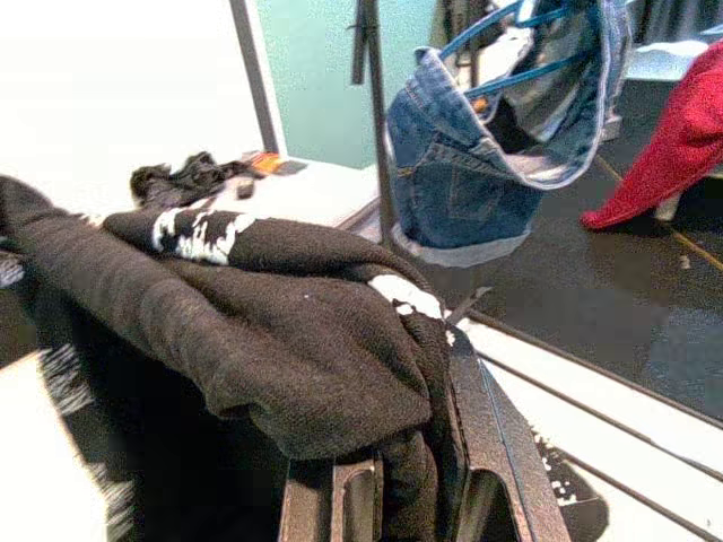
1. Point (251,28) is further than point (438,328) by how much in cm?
122.7 cm
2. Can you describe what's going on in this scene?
A dark garment with white markings is draped across the foreground, over or between the gripper's dark jaws. Behind it are a blue denim item with blue straps and something red off to the right. A pale surface on the left holds a dark crumpled item and something orange.
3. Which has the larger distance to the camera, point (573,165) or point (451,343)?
point (573,165)
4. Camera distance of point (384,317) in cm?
7.4 cm
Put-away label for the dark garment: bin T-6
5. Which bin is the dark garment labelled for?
The dark garment is labelled for bin T-6.
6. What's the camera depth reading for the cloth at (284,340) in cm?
7.5 cm
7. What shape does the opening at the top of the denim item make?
A rounded, open loop
